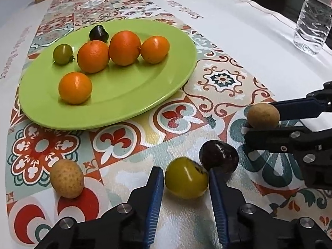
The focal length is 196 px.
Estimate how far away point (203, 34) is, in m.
0.289
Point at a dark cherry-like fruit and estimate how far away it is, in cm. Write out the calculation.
Pixel: (217, 158)
Opposite edges: (200, 148), (236, 168)
Apparent size = √((236 - 200)² + (168 - 148)²) = 41 px
Actual size ≈ 2.7 cm
Distance = focal length × actual size / apparent size = 196 × 2.7 / 41 = 12.9 cm
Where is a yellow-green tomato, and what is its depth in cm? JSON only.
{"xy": [186, 177], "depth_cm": 11.1}
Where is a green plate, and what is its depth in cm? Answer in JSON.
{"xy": [131, 95], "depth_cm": 17.1}
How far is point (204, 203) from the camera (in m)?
0.126
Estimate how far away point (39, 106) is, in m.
0.150
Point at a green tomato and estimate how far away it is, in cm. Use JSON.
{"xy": [62, 53], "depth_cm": 20.1}
